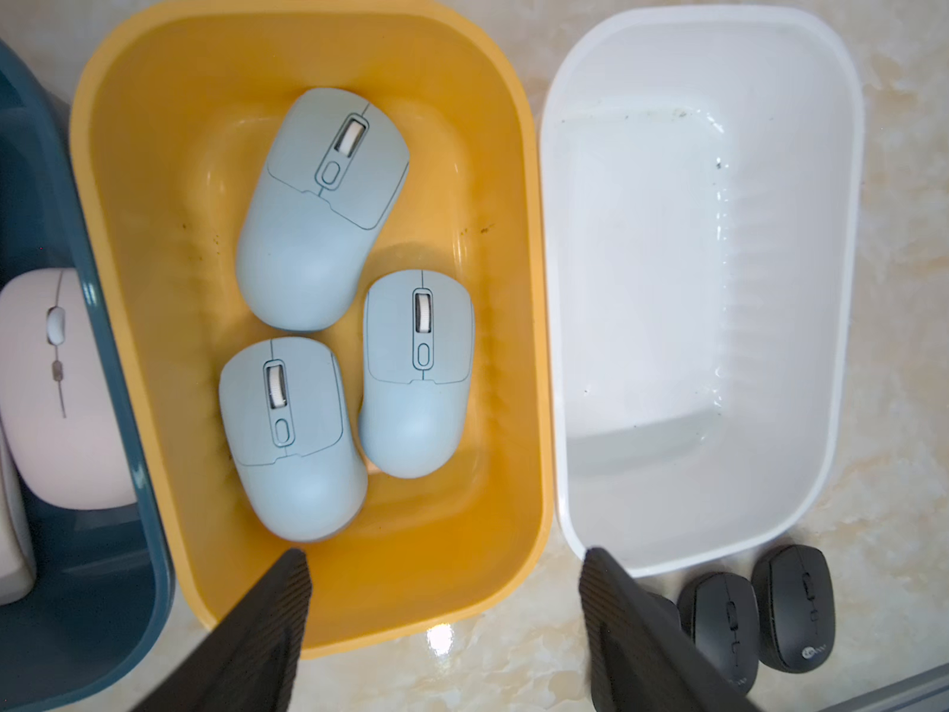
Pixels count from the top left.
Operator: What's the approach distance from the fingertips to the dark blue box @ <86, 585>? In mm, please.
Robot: approximately 71 millimetres
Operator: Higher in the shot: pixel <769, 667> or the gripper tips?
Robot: the gripper tips
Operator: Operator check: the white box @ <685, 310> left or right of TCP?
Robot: right
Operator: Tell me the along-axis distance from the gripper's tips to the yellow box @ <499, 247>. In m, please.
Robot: approximately 0.133 metres
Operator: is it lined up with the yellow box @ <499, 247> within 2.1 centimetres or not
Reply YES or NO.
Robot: NO
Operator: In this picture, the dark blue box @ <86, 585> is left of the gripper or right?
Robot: left
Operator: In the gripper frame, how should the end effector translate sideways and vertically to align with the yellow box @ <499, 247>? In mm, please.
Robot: 25 millimetres right; 41 millimetres up
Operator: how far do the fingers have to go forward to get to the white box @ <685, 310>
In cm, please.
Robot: approximately 17.7 centimetres
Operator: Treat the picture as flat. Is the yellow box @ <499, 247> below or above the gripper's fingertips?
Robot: above
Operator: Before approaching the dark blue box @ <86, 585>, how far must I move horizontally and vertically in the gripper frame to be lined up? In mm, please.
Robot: 189 millimetres left; 110 millimetres down
